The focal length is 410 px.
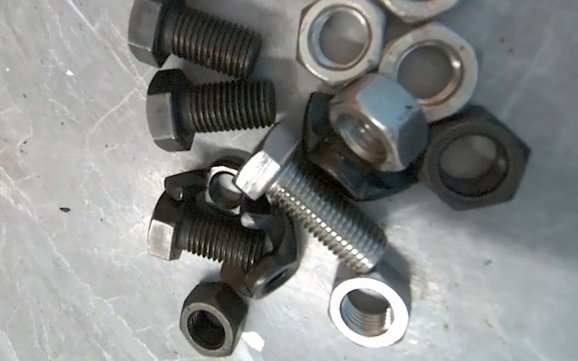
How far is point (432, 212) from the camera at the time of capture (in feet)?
0.46

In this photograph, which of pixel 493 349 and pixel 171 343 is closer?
pixel 493 349

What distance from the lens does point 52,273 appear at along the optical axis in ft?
0.63

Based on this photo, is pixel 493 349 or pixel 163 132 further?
pixel 493 349

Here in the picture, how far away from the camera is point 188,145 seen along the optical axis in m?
0.14

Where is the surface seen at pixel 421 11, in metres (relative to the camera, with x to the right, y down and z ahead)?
(0.033, -0.041, 0.113)

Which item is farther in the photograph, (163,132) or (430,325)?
(430,325)

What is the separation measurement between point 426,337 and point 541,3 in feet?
0.33

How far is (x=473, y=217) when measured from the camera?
13.8 centimetres

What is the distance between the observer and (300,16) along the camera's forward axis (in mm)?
120

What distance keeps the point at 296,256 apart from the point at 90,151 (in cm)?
9.6

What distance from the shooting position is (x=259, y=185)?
125 millimetres

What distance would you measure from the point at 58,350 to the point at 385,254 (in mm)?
176

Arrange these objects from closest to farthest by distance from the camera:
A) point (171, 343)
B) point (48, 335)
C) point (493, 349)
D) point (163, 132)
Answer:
point (163, 132) < point (493, 349) < point (171, 343) < point (48, 335)

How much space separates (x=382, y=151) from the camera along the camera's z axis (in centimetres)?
11.9

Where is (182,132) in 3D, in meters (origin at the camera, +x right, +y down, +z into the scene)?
(-0.036, -0.015, 0.132)

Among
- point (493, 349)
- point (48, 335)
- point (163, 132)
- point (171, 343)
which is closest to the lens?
point (163, 132)

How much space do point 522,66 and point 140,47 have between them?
0.11m

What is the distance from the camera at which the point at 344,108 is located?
4.55 inches

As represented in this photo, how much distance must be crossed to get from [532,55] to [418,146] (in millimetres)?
37

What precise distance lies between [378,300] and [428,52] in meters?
0.08

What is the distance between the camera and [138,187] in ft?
0.54

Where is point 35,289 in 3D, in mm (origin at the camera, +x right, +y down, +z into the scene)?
(-133, 54, 197)
